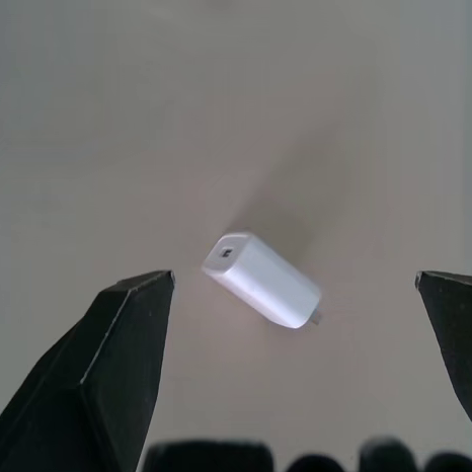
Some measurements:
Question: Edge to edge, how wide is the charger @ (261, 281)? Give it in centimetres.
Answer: 3.2cm

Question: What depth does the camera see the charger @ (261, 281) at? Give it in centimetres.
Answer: 20.9cm

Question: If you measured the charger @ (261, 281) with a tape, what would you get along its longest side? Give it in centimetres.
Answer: 7.0cm

